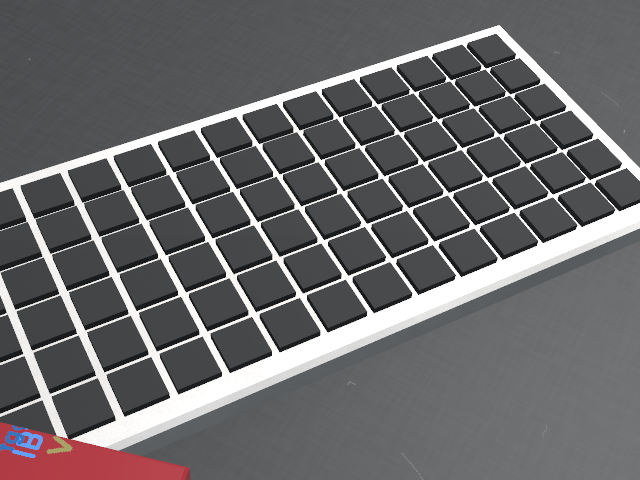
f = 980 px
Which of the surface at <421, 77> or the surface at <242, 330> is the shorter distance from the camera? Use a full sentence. In this photo, of the surface at <421, 77> and the surface at <242, 330>, the one closer to the camera is the surface at <242, 330>.
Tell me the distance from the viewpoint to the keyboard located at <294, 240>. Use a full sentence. Along the camera's viewing axis, the keyboard located at <294, 240> is 37.0 cm out.
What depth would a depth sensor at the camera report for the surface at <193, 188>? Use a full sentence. The camera is separated from the surface at <193, 188> by 38.4 cm.
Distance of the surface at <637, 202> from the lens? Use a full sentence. The depth of the surface at <637, 202> is 39.4 cm.
